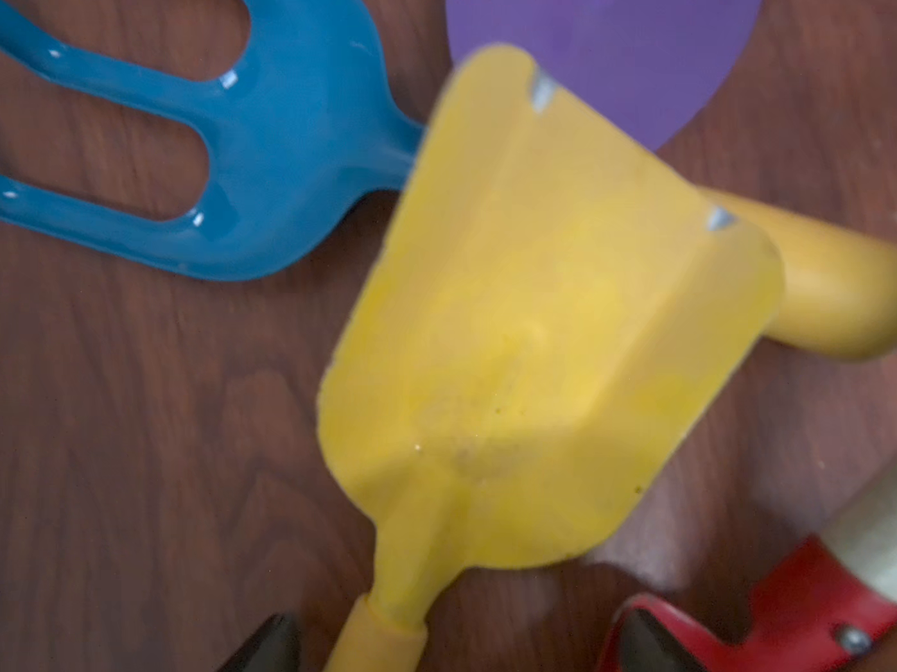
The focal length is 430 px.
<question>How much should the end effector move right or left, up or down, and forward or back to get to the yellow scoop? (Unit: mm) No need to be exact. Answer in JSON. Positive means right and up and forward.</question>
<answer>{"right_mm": 19, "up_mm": 67, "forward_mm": 9}</answer>
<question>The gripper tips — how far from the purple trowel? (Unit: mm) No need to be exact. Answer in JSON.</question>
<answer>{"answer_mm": 125}</answer>
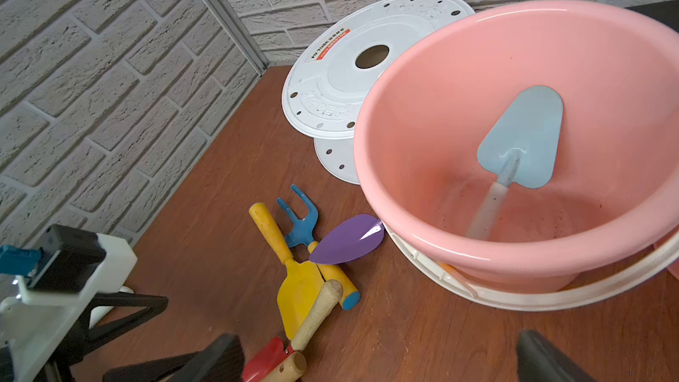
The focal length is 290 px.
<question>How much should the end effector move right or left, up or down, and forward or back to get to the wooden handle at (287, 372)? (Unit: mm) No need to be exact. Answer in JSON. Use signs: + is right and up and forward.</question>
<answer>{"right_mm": -96, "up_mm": -203, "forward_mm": 120}</answer>
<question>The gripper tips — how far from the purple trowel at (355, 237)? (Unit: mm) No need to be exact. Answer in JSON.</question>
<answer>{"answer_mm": 293}</answer>
